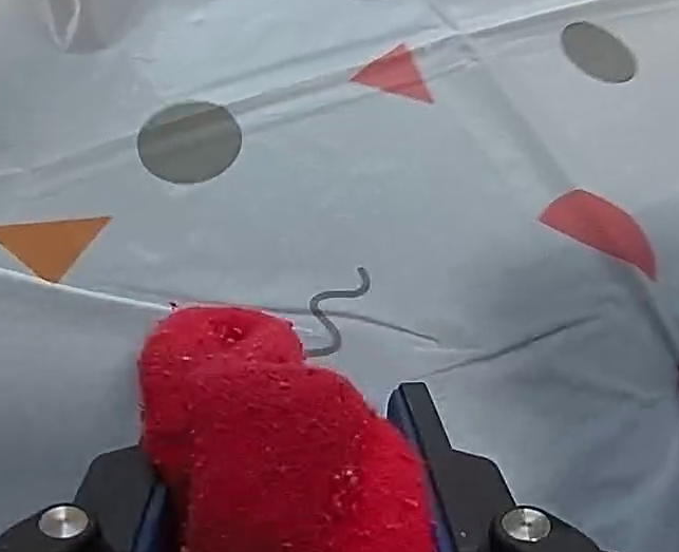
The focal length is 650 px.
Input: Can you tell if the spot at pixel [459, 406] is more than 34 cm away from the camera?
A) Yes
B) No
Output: B
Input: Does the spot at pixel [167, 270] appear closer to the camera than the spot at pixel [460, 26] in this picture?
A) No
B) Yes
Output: B
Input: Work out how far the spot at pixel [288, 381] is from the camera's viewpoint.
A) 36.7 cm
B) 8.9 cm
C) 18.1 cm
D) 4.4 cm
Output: B
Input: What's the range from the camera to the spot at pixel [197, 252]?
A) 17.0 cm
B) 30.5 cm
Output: A
